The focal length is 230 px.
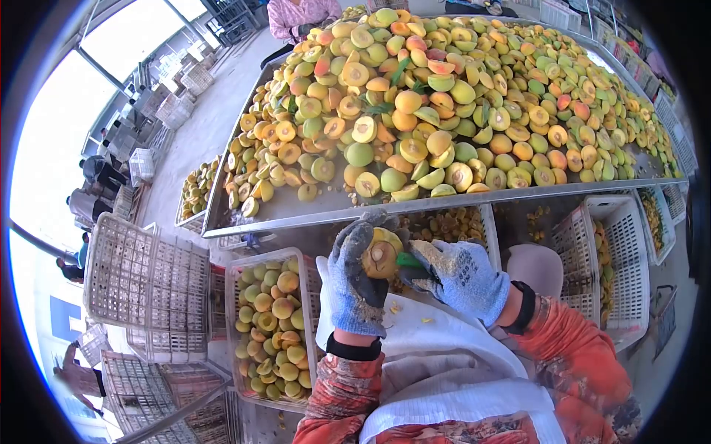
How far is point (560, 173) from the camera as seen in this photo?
38.3cm

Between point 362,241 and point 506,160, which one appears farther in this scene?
point 506,160

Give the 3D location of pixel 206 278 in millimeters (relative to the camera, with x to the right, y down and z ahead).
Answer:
(-625, 210, 771)

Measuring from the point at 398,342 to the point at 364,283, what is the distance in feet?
0.69

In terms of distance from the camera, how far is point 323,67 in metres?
0.50

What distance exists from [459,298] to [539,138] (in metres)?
0.52

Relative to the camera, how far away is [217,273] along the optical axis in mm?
837

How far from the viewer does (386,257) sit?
0.908ft

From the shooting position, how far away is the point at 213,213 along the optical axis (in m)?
0.73

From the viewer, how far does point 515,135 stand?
0.44m

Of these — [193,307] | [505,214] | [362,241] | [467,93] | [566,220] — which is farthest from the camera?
[505,214]

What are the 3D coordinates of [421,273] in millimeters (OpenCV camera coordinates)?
(73, 52, 251)

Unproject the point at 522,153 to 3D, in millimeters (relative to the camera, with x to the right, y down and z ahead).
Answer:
(405, -182, 429)

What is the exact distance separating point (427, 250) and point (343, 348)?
6.15 inches

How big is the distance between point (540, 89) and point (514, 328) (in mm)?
744

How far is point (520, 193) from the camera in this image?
39.2cm

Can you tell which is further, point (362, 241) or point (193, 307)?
point (193, 307)

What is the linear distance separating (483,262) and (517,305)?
2.81 inches

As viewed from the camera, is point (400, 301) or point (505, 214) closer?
point (400, 301)

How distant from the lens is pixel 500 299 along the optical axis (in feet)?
0.70

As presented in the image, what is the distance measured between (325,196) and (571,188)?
64.2cm

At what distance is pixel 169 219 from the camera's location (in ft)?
5.64

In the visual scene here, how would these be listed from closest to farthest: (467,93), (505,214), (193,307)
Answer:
(467,93) < (193,307) < (505,214)
